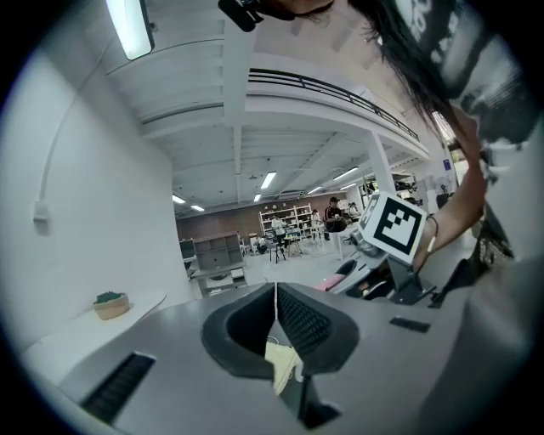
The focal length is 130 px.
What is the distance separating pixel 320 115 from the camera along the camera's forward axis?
4.693 ft

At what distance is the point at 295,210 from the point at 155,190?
13.308 feet

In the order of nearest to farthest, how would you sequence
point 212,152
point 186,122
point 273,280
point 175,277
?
1. point 186,122
2. point 175,277
3. point 212,152
4. point 273,280

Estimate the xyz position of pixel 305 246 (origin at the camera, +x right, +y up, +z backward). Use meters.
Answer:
(1.313, -1.159, -5.026)

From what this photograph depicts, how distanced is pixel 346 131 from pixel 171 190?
3.277 metres

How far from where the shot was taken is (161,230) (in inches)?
57.35

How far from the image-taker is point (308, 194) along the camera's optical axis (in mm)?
4915

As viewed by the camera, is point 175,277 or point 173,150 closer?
point 175,277

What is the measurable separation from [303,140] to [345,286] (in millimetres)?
2914

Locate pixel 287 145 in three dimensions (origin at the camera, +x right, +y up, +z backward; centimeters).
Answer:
(31.3, 157.4, -253.2)

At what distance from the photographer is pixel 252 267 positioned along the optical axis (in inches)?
158.89

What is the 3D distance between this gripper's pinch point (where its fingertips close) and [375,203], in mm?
148

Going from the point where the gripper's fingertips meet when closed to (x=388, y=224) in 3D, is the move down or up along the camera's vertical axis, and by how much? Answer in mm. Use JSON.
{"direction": "up", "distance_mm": 46}

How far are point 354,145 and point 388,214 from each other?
12.506 feet

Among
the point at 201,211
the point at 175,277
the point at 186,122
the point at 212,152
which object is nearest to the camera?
the point at 186,122

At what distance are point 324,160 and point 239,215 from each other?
11.143ft

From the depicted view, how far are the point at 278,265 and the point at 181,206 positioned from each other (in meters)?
3.933

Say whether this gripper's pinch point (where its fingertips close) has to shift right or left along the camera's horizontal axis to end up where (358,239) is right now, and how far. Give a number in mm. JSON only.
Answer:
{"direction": "right", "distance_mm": 125}

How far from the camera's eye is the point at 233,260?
2420 mm

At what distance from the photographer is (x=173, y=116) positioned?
112.6 cm

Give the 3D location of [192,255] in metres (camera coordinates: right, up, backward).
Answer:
(-2.638, -1.213, -3.690)

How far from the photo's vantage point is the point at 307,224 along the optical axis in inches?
186.98

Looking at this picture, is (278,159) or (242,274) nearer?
(242,274)

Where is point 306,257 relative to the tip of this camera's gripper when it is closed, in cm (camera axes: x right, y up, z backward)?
(106.6, -123.0, -385.3)

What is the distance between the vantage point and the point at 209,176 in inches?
124.03

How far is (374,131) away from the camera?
175.6 cm
